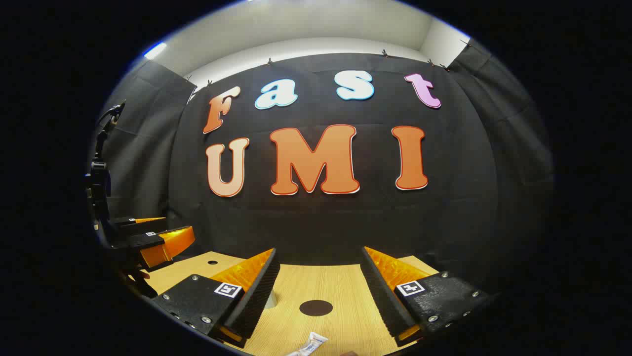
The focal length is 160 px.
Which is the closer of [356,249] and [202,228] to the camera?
[356,249]

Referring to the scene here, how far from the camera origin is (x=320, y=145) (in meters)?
0.595

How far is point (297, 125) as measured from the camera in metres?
0.616

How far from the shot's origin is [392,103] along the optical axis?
561mm

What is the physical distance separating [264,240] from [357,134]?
650 mm

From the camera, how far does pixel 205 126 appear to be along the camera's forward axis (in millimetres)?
694

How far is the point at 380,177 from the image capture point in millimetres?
570

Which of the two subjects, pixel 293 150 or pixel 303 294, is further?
pixel 293 150

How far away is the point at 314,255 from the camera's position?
613 millimetres

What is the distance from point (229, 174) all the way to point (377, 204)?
669 millimetres

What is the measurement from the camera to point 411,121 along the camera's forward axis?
1.796 ft

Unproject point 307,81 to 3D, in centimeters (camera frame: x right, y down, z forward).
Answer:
(-5.3, -56.7, 62.0)

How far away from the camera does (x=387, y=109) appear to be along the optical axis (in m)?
0.563

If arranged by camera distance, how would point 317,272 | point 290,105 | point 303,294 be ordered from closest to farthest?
point 303,294
point 317,272
point 290,105

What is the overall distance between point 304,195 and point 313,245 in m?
0.245

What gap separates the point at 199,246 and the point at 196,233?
8.7 centimetres

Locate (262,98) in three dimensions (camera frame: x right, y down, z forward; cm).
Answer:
(-27.7, -48.2, 64.9)

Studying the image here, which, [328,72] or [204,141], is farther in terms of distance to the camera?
[204,141]

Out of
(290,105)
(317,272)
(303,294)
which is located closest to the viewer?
(303,294)

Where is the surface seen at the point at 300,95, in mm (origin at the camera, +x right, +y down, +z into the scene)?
(-79, -463, 621)

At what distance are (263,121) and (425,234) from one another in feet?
3.078

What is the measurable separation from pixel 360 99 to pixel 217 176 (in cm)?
79.0

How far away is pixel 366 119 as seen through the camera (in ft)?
1.886
